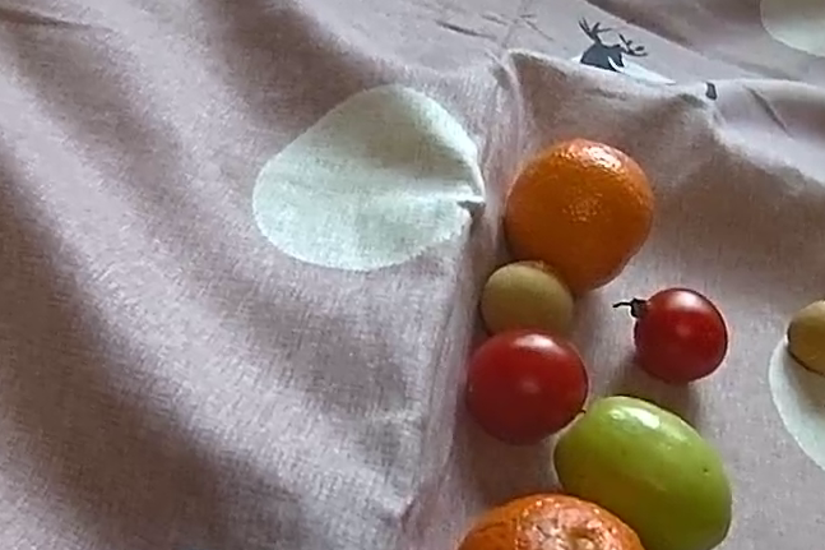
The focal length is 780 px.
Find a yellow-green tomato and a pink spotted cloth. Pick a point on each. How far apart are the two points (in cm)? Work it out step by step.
Yellow-green tomato: pixel (627, 456), depth ≈ 17.7 cm
Pink spotted cloth: pixel (46, 236), depth ≈ 15.7 cm
Gap in the image plane ≈ 14.4 cm
Depth gap = 17.7 − 15.7 = 2.0 cm
Straight-line distance = √(gap in the image plane² + depth gap²) = √(14.4² + 2.0²) = 14.5 cm
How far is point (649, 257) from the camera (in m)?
0.273
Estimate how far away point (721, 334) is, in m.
0.234
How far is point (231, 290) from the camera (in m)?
0.177
